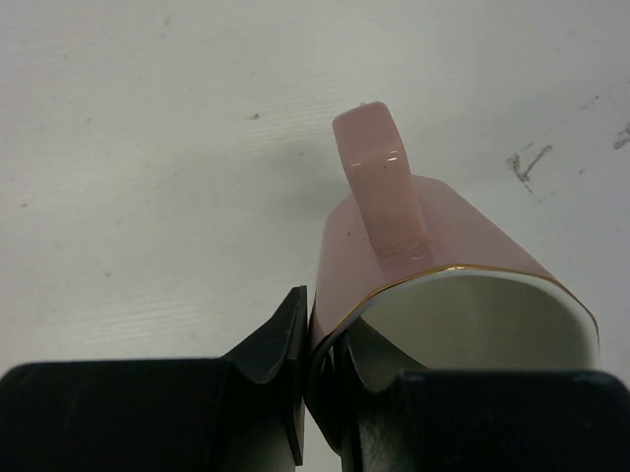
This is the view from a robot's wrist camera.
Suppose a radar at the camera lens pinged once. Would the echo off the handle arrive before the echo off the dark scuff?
yes

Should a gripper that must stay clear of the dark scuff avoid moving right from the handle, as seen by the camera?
yes

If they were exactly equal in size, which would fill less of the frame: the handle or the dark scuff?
the dark scuff

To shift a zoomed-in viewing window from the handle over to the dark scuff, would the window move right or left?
right

